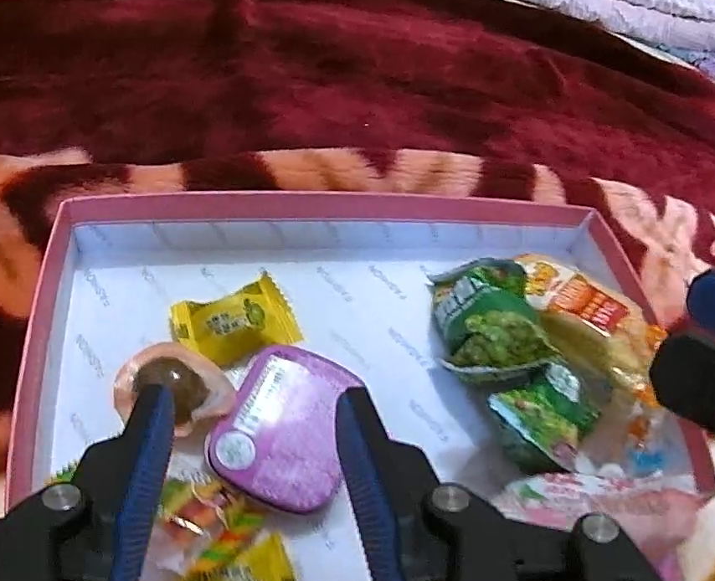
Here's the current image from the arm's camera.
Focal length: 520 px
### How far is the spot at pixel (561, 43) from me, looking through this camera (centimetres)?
Roughly 58.6 cm

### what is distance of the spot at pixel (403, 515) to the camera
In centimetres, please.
Roughly 8.0 cm

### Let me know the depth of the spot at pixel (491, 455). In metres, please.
Roughly 0.203 m

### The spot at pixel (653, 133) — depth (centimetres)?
Roughly 50.6 cm

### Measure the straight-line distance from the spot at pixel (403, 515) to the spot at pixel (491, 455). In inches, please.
Roughly 5.4 in

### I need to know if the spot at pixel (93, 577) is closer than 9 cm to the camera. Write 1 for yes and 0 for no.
1

